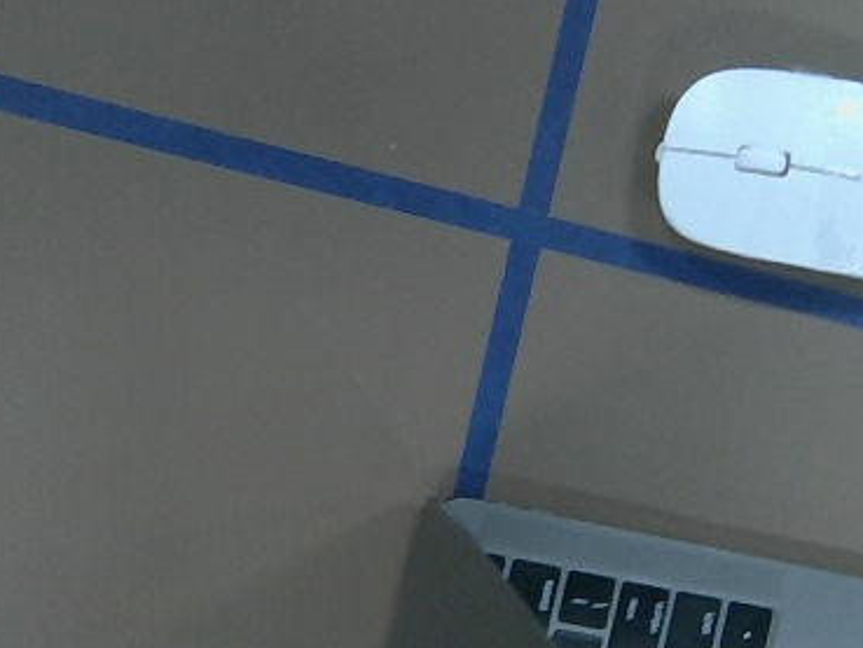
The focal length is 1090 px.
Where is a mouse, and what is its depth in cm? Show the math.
Location: (850, 178)
Edge pixels: (808, 267), (842, 80)
Apparent span = √((842 − 808)² + (267 − 80)²) = 190 px
Real span ≈ 5.7 cm
Depth = focal length × real span ÷ apparent span = 1090 × 5.7 ÷ 190 = 32.7 cm
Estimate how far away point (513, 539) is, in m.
0.332
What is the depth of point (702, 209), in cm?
33.2
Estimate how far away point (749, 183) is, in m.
0.330
